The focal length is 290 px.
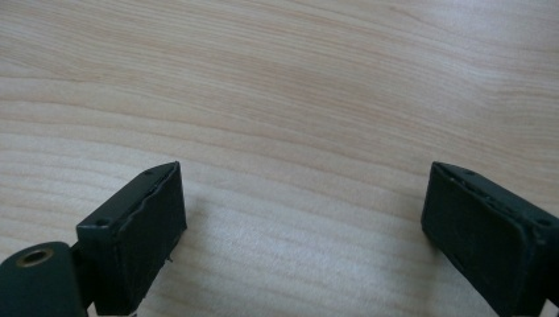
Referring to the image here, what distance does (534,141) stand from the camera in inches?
4.57

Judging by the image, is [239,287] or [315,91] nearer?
[239,287]

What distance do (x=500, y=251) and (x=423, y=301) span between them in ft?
0.123

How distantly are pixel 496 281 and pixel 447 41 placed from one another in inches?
4.86

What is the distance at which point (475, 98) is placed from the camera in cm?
12.6

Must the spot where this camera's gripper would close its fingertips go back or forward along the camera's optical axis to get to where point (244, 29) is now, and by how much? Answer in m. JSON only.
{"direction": "forward", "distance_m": 0.034}

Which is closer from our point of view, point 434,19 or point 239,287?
point 239,287

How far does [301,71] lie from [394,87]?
0.141 feet

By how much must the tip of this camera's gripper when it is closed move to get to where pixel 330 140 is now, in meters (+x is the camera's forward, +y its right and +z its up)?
(0.003, 0.012, 0.014)

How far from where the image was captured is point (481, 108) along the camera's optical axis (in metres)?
0.123

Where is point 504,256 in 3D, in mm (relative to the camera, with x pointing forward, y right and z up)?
(60, 48, -21)

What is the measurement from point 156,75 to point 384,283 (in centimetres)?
12.6

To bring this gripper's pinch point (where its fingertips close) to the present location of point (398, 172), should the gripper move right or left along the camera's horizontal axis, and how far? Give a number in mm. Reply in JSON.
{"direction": "right", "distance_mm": 37}

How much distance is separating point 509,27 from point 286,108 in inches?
5.06

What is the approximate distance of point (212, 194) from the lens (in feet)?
0.344

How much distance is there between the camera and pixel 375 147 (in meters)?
0.114

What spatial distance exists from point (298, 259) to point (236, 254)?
2.1 cm

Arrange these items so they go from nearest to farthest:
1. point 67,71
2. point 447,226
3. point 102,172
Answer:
point 447,226 < point 102,172 < point 67,71

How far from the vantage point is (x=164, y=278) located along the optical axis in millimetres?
92

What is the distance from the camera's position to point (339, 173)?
0.109m

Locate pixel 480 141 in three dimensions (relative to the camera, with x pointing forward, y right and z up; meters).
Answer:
(0.116, 0.082, 0.007)

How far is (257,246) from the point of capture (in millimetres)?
96

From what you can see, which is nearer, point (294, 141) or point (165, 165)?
point (165, 165)

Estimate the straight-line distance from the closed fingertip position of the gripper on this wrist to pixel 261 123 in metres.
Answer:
0.027

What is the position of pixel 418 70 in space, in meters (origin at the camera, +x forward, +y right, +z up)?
(0.134, 0.065, 0.041)

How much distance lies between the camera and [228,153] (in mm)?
113

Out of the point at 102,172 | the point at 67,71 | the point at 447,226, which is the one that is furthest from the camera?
the point at 67,71
